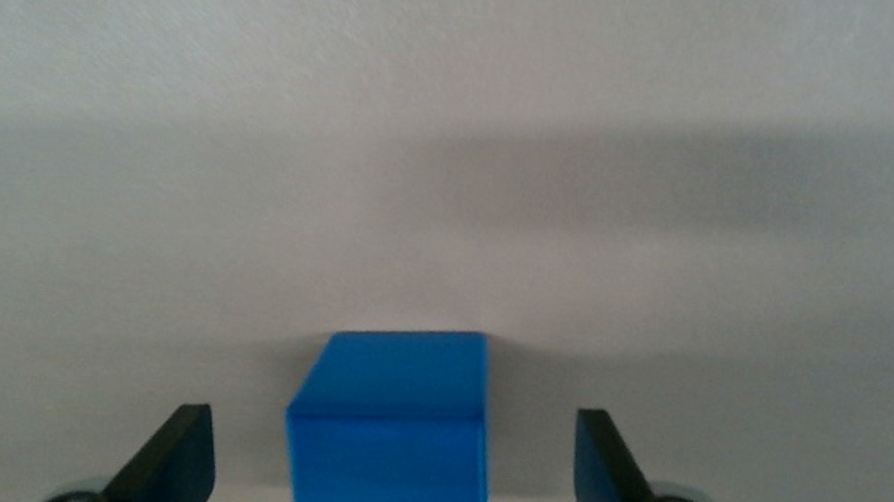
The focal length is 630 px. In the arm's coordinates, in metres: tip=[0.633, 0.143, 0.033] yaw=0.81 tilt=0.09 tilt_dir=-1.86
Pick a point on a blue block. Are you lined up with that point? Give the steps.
Blue block: at (392, 451)
Going straight down, the gripper lands at: (401, 425)
Offset right in the picture ~ 0.000 m
Offset up in the picture ~ 0.003 m
Picture right, in the arm's axes = (cos(yaw), sin(yaw)) = (cos(0.81), sin(0.81)) = (0.689, 0.724)
Picture up, in the arm's axes = (-sin(yaw), cos(yaw)) = (-0.724, 0.689)
Move = offset right * picture right + offset up * picture up = 0.000 * (0.689, 0.724) + 0.003 * (-0.724, 0.689) = (-0.002, 0.002) m
Target = tip + move = (0.633, 0.143) + (-0.002, 0.002) = (0.631, 0.145) m
Length of the move = sqrt((-0.002)**2 + 0.002**2) = 0.003 m
Lined up (within 0.02 m)? 0.003 < 0.02, so yes
